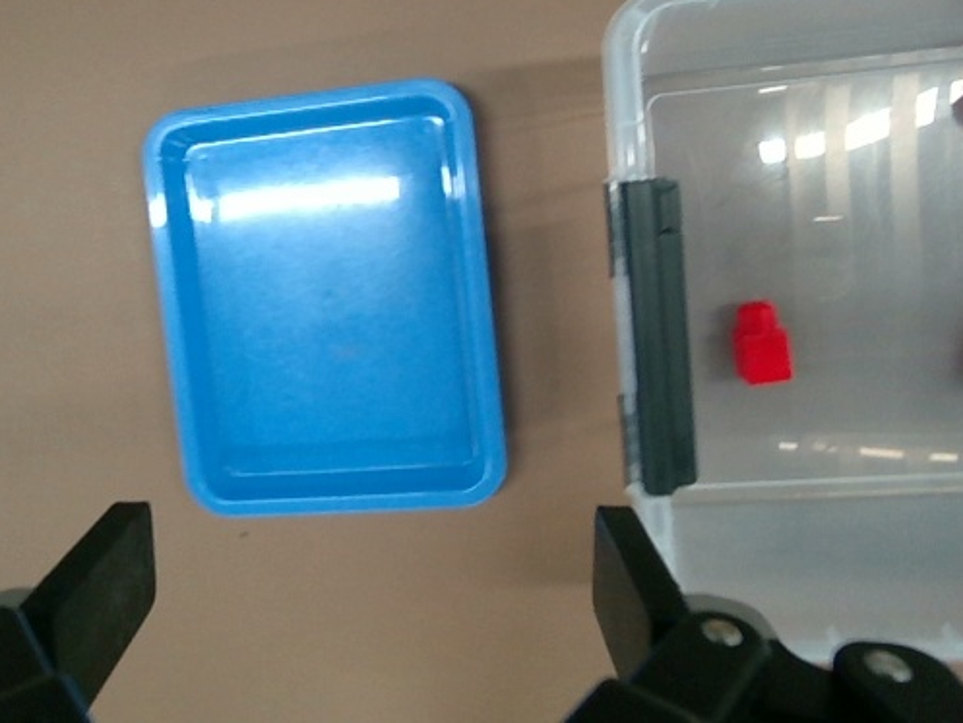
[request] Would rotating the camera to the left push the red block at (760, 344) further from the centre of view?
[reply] yes
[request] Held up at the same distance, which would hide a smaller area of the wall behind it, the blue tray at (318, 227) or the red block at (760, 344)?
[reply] the red block
